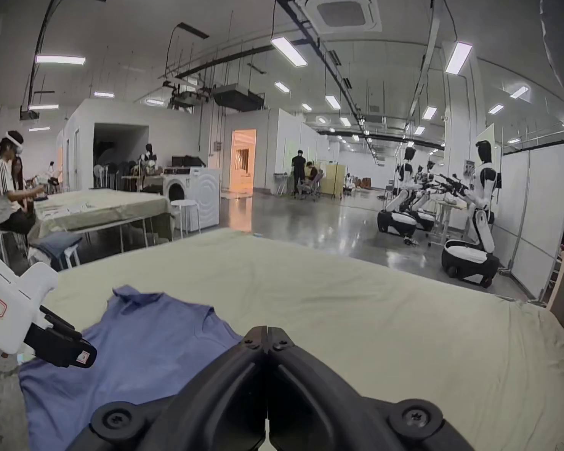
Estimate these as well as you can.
Q1. is the surface at (230, 102) nearer to camera compared to the surface at (200, 289)
A1. No.

Q2. From the viewpoint of this shot, is the surface at (202, 117) under 10 feet away?
A2. No.

Q3. For this image, determine the depth of the surface at (238, 68). Give it in feet. A rough figure will do. Write numbers in words.
A3. Twenty-two feet.

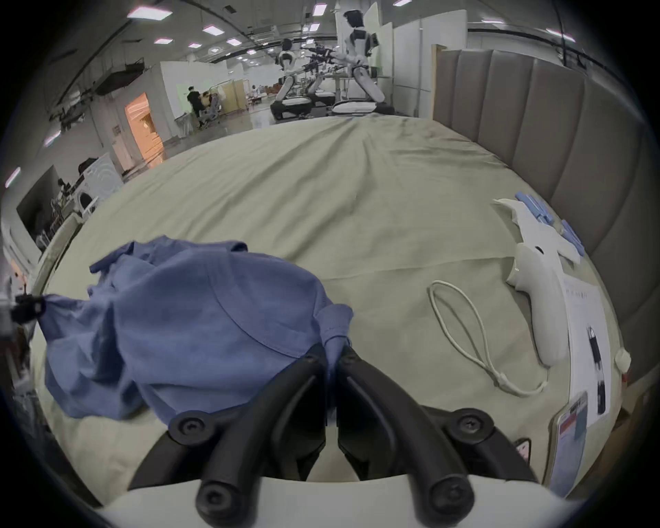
Q4. is the surface at (358, 209) nearer to camera compared to the surface at (289, 322)
A4. No.

Q5. From the viewpoint of this shot, is the surface at (232, 252) under 1.1 feet away?
A5. Yes.

Q6. For this image, determine the depth of the surface at (317, 171). Give it in feet. A rough figure will do. Write numbers in words.
A6. One foot.

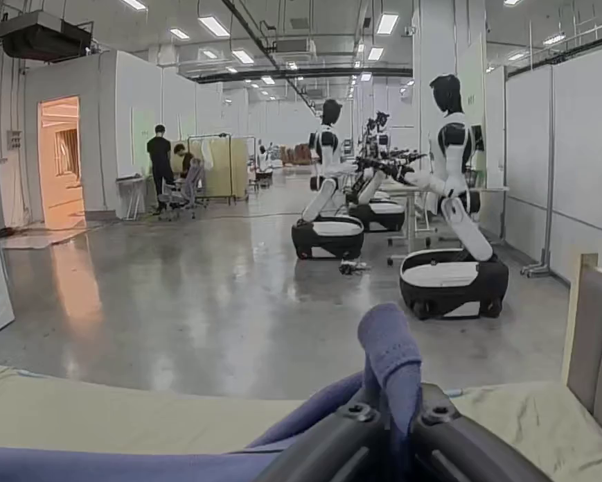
Q7. is the surface at (228, 257) nearer to camera compared to the surface at (170, 16)
A7. Yes.

Q8. From the viewpoint of this shot, is the surface at (250, 387) under 10 feet away?
A8. Yes.

Q9. For this image, determine the depth of the surface at (470, 128). Give it in feet. A rough figure will do. Write numbers in words.
A9. Seven feet.

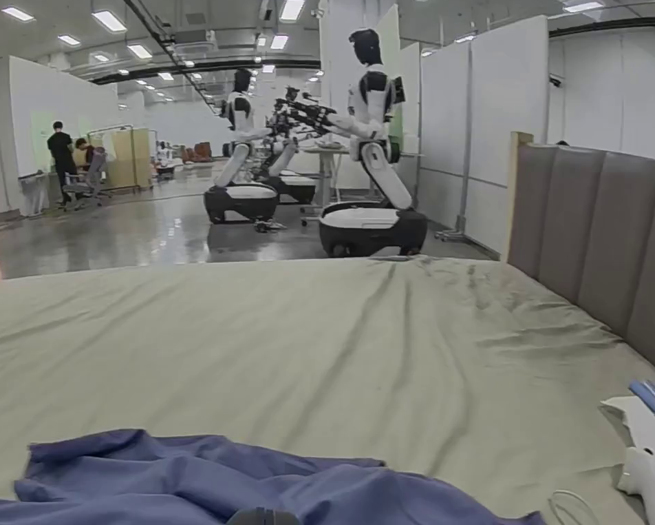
Q10. is the surface at (446, 151) nearer to camera compared to the surface at (23, 133)
A10. Yes.

Q11. From the viewpoint of this shot, is the surface at (479, 167) under 7 feet away?
A11. No.

Q12. For this image, determine the depth of the surface at (296, 82). Give it in feet. A rough figure will do. Write numbers in words.
A12. Twenty-six feet.

